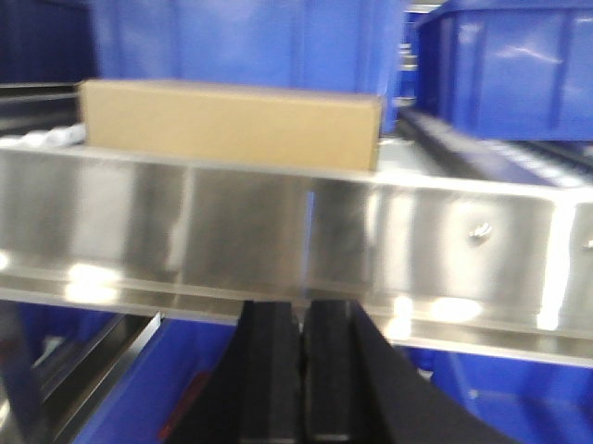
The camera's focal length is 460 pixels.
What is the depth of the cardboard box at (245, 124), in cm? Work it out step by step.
Actual span ≈ 22.6 cm
Edge pixels: (81, 113), (378, 134)
Span in pixels = √((378 - 81)² + (134 - 113)²) = 298 px
Distance = focal length · actual span / span in pixels = 460 · 22.6 / 298 = 34.9 cm
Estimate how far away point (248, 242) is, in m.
0.260
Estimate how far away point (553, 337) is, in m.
0.262
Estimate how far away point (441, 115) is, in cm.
63.2
